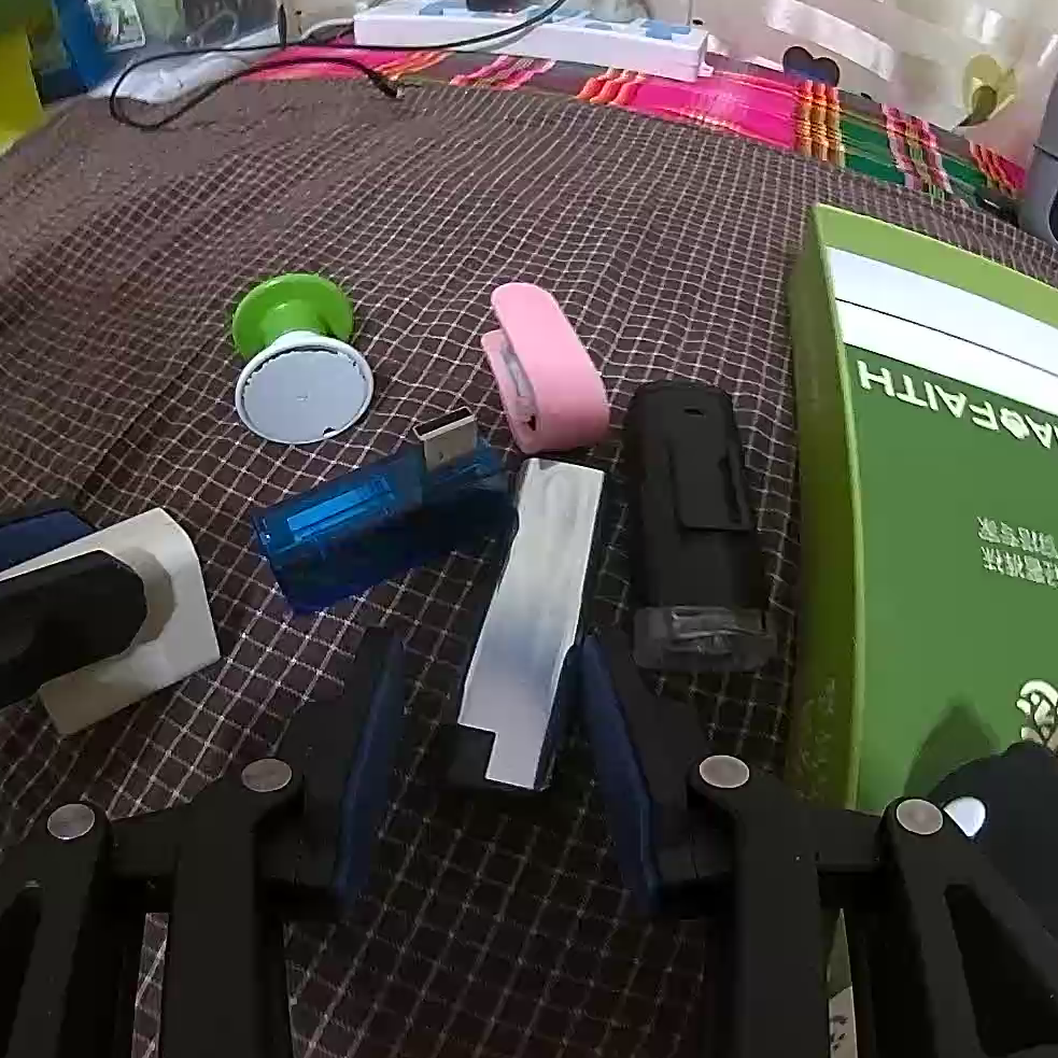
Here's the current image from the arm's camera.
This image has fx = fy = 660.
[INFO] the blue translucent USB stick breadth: 2.4 cm
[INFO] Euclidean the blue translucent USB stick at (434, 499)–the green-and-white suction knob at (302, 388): 4.6 cm
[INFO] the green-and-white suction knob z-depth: 15.3 cm
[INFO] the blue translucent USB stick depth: 13.3 cm
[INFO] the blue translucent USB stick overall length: 5.2 cm
